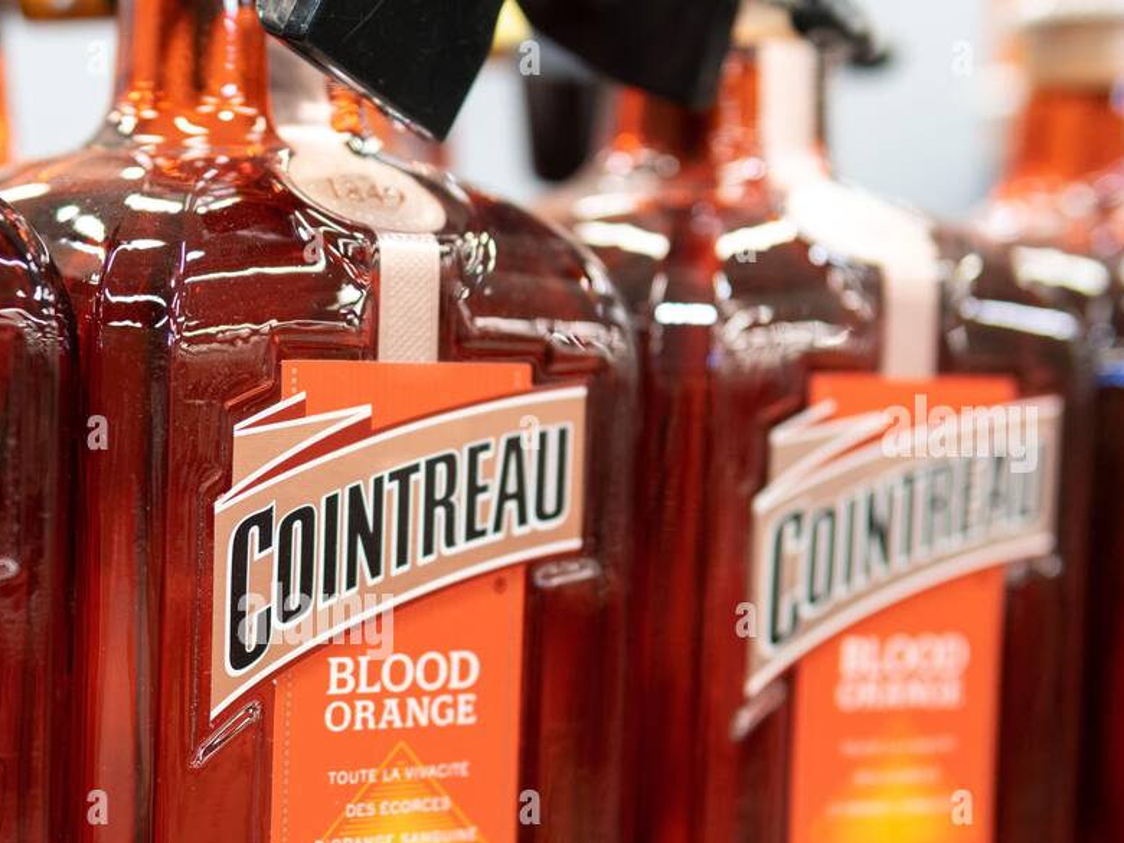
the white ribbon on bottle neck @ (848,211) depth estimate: 524 mm
